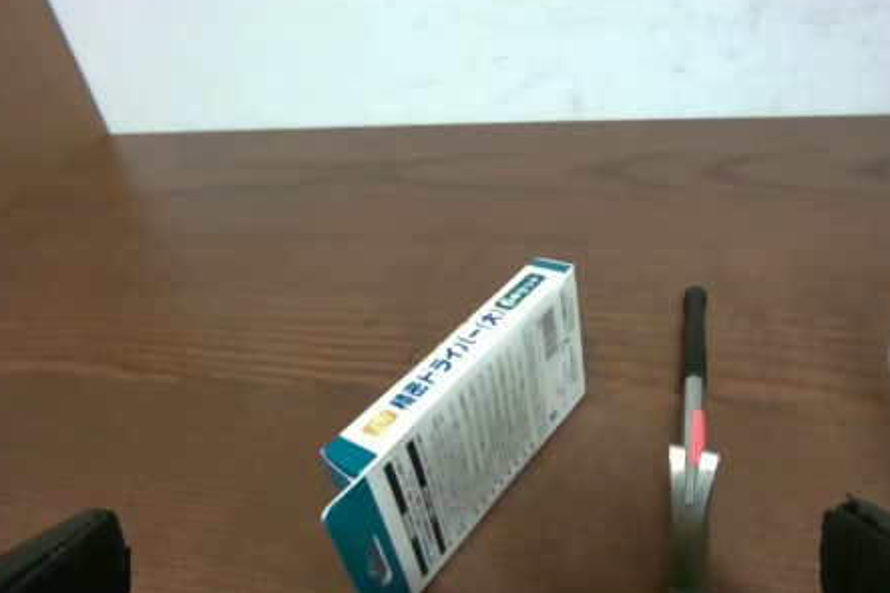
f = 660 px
Check the length of the box at x=426, y=457.
[a] 4.2 cm
[b] 14.5 cm
[c] 7.8 cm
b
